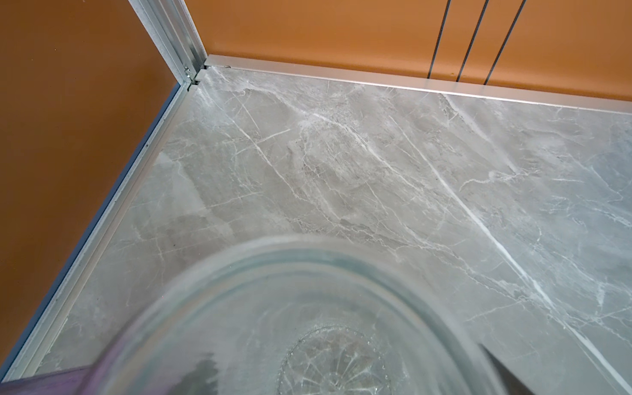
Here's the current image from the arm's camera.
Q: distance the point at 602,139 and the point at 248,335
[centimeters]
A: About 39.5 centimeters.
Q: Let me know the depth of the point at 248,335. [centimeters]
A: About 23.6 centimeters.
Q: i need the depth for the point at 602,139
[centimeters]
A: About 28.2 centimeters.
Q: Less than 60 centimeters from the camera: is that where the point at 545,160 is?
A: Yes.
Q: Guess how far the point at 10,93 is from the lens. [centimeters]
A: About 26.0 centimeters.
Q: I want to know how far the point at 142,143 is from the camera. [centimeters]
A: About 39.4 centimeters.
